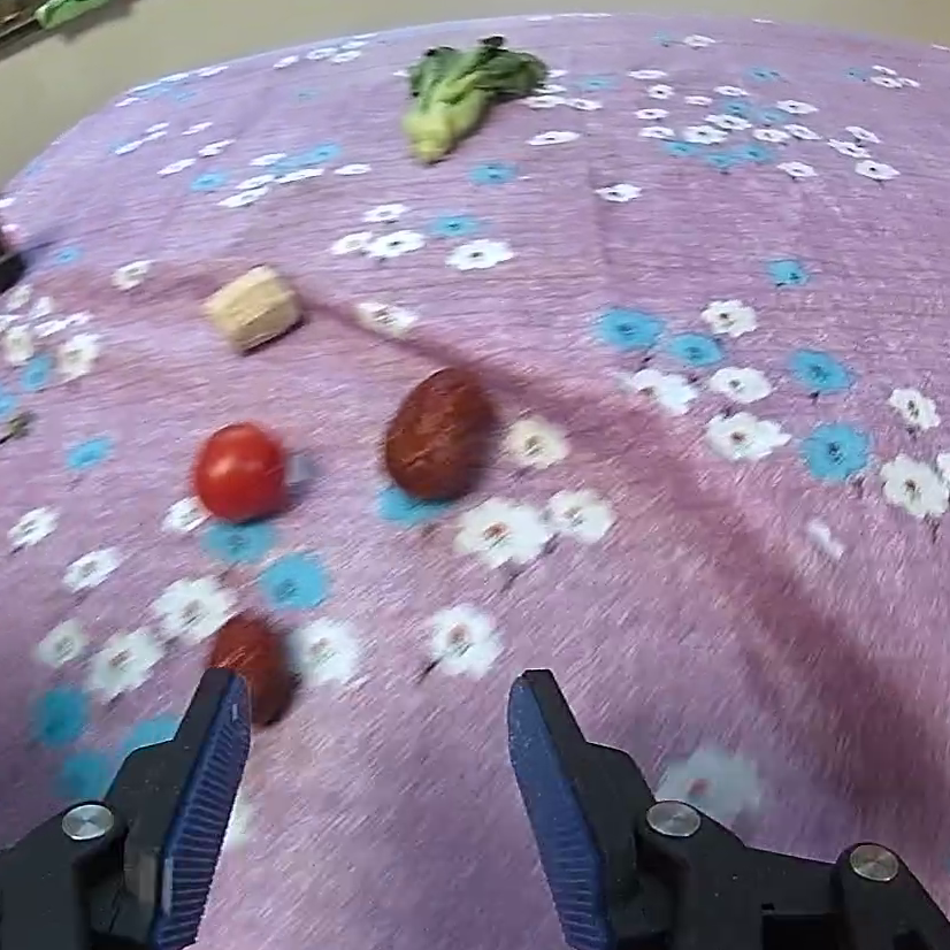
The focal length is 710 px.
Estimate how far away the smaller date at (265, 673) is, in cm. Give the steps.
Physical size ≈ 2.8 cm
Opposite edges: (225, 623), (290, 705)
Size in pixels = sqrt((290 - 225)^2 + (705 - 623)^2) = 105 px
Depth = focal length * physical size / size in pixels = 710 * 2.8 / 105 = 18.9 cm
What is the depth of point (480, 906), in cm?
14.1
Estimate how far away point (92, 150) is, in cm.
55.7
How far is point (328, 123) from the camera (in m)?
0.440
